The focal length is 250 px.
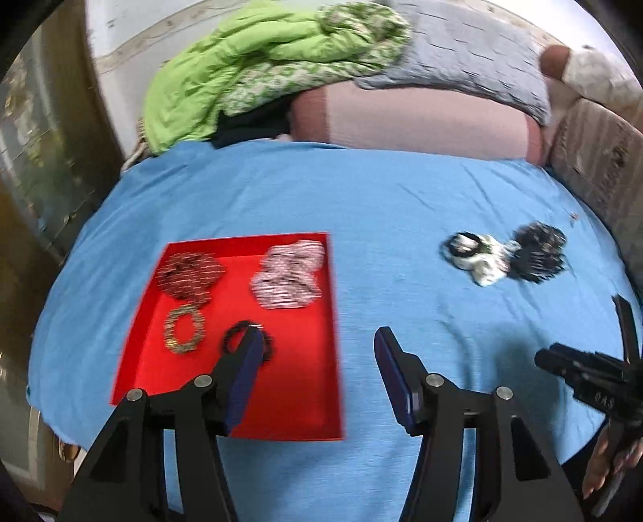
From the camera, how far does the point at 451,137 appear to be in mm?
526

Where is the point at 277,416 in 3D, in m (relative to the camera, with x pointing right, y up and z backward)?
(-0.038, -0.134, -0.191)

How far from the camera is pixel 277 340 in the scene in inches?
9.56

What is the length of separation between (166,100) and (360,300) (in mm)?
759

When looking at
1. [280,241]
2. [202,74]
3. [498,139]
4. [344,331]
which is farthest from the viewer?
[498,139]

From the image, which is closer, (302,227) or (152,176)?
(302,227)

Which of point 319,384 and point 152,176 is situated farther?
point 152,176

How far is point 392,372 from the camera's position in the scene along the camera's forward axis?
82 millimetres

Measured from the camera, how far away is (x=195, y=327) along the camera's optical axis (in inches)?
9.81

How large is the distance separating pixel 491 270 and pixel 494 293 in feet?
0.108

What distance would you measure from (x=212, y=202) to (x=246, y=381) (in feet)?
1.336

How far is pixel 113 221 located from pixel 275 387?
0.504 meters

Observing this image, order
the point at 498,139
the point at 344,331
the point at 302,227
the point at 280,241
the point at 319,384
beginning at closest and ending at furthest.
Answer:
the point at 319,384 → the point at 344,331 → the point at 280,241 → the point at 302,227 → the point at 498,139

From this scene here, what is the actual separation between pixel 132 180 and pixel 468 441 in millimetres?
857

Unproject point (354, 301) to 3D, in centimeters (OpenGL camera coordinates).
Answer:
(3.9, -3.8, -27.7)

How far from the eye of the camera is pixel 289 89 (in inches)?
19.84

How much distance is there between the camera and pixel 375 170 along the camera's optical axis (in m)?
0.474

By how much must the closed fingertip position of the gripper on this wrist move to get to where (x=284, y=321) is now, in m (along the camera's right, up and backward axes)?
(-0.038, -0.022, -0.127)

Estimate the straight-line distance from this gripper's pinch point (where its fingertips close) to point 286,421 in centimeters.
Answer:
12.1

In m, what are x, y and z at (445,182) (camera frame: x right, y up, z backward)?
(0.256, 0.174, -0.437)

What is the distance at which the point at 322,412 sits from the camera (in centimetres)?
19.4

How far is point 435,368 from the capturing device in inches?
8.41

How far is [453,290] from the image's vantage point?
275 millimetres

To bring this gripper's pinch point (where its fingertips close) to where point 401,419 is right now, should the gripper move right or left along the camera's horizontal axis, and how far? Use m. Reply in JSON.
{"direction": "right", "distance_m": 0.027}

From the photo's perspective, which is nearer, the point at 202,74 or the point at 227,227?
the point at 227,227

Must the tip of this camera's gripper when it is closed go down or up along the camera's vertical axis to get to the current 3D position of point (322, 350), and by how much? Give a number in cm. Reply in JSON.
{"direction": "down", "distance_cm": 4.7}

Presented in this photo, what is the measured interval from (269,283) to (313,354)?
0.090 m
